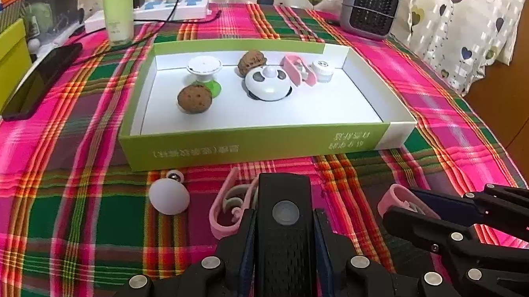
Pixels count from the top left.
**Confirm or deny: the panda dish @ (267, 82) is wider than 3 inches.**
No

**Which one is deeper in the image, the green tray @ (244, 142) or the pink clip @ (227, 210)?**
green tray

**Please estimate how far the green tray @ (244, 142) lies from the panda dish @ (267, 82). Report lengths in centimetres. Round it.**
9

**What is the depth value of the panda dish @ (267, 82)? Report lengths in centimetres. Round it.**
22

